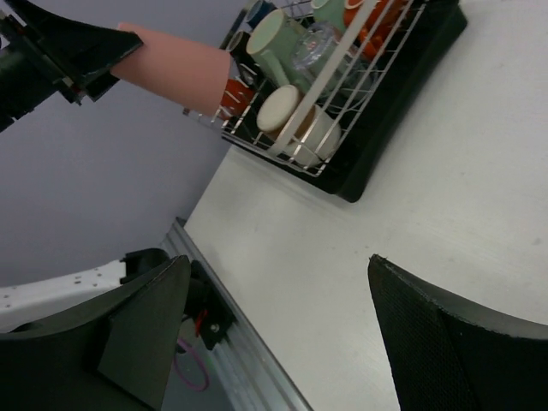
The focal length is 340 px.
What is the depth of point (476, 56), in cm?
40.1
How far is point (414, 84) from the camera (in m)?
0.42
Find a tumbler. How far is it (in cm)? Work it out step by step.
Position in the image: (176, 67)
Endpoints: (130, 54), (224, 86)
Apparent size = √((224 − 130)² + (86 − 54)²) = 99 px
Physical size ≈ 10.9 cm
Distance = focal length × physical size ÷ apparent size = 340 × 10.9 ÷ 99 = 37.4 cm
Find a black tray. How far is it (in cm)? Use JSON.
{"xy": [378, 136], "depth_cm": 41.7}
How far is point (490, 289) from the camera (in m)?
0.30
